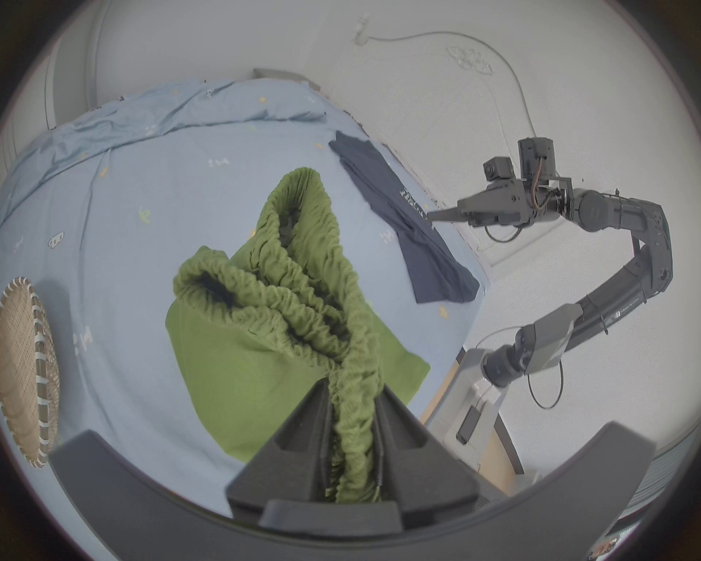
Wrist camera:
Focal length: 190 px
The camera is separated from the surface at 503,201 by 6 inches.
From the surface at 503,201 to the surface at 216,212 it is 17 inches.
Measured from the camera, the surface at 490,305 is 28 inches away.
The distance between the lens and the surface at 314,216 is 4 inches.
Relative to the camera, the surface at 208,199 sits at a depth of 12 inches.
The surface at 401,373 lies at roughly 11 inches from the camera.
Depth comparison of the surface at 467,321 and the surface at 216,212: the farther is the surface at 467,321.
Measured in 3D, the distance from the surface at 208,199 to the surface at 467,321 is 27 inches.
